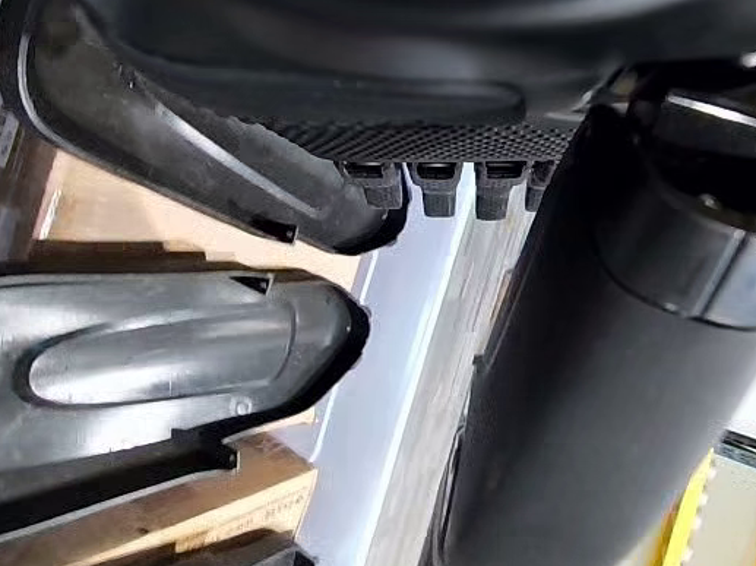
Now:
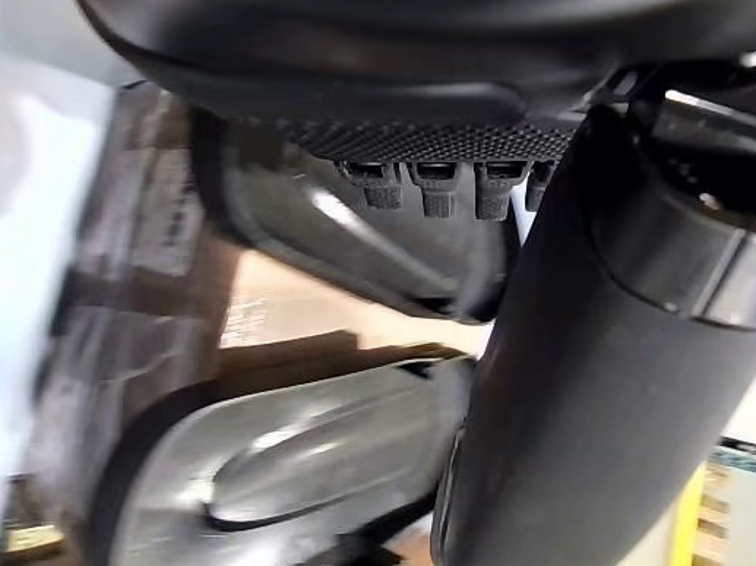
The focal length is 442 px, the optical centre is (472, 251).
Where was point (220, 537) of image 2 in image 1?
[42, 411]
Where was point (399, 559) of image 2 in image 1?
[246, 458]
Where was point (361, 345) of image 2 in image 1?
[212, 262]
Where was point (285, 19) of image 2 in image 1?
on the gripper
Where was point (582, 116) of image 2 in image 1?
on the gripper
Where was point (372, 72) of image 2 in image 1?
on the gripper
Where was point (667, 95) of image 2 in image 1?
on the gripper
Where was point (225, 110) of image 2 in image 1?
on the gripper
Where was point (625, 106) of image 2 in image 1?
on the gripper
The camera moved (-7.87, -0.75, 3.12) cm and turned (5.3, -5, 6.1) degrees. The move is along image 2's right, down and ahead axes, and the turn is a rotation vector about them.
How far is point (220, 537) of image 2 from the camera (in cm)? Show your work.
Same point in image 1: (42, 411)
Lens distortion: small
Corrected for the turn = (42, 411) rotated by (-5.3, 5, -6.1) degrees = (116, 487)
Disparity in x = 116 - 220 = -104 px
Pixels from centre = 116 - 472 = -356 px
Depth = (focal length * move right - pixels from centre * move ahead) / disparity = (442 * (-7.87) - (-356) * 3.12) / (-104) = (-3478.54 - (-1110.72)) / (-104) = -2367.82 / (-104) = 22.8 cm
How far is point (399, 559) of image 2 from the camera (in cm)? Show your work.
Same point in image 1: (246, 458)
Lens distortion: small
Corrected for the turn = (246, 458) rotated by (-5.3, 5, -6.1) degrees = (308, 523)
Disparity in x = 308 - 399 = -91 px
Pixels from centre = 308 - 472 = -164 px
Depth = (focal length * move right - pixels from centre * move ahead) / disparity = (442 * (-7.87) - (-164) * 3.12) / (-91) = (-3478.54 - (-511.68)) / (-91) = -2966.86 / (-91) = 32.6 cm
